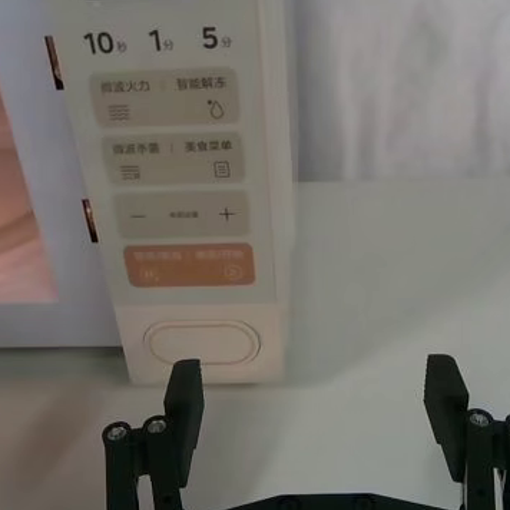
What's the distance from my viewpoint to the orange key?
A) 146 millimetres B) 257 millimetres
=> B)
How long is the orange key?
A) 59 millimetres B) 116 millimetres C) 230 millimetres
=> A)
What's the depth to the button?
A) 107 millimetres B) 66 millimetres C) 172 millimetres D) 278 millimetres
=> D)
